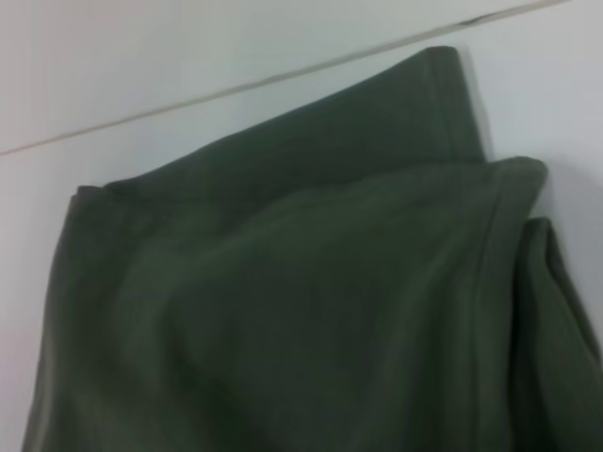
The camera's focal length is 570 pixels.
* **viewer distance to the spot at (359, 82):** 30 cm
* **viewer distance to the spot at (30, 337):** 34 cm
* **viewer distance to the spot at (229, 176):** 32 cm
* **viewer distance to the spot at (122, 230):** 33 cm
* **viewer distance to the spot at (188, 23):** 39 cm
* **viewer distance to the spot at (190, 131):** 34 cm
